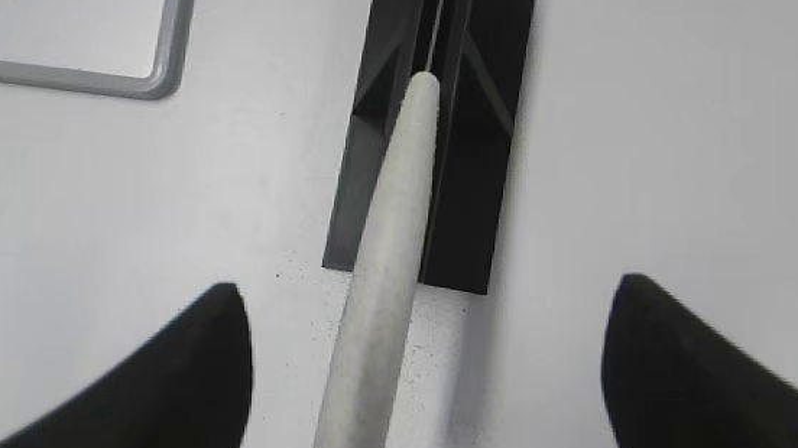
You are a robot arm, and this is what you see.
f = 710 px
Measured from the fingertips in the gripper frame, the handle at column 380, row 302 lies 1.3 cm left, 3.2 cm down and 5.9 cm forward.
